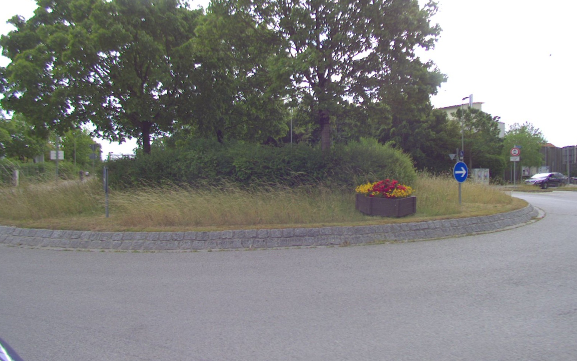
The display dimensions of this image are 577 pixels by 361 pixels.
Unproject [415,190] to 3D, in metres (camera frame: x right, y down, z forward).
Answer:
(2.85, 0.21, 8.26)

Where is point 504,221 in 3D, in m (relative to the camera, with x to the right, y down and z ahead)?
(4.90, 0.90, 8.29)

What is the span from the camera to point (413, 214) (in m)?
7.32

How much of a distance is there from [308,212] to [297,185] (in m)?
3.22

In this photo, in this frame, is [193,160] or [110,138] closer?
[193,160]

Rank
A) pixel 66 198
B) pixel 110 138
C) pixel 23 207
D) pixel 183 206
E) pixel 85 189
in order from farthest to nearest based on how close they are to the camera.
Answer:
1. pixel 110 138
2. pixel 85 189
3. pixel 66 198
4. pixel 23 207
5. pixel 183 206

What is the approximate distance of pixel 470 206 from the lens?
8776mm

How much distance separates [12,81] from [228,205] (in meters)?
8.58

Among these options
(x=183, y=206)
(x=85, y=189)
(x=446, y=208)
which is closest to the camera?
(x=183, y=206)

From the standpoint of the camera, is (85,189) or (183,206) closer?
(183,206)

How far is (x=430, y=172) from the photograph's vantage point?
43.7 feet

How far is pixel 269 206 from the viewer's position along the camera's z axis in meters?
7.69

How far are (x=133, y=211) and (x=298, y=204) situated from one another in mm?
3327

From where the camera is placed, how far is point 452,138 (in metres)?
36.4

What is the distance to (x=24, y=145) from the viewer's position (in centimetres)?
4096

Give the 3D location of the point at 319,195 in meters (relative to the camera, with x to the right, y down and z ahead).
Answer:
(0.82, 0.38, 9.62)

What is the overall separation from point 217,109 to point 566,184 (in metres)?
29.9

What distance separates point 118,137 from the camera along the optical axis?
686 inches

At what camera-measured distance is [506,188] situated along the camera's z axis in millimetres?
11826

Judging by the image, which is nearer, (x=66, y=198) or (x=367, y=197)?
(x=367, y=197)

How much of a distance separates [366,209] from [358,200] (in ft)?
5.28

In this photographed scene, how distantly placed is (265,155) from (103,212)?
177 inches

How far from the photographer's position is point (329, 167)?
11.0 m
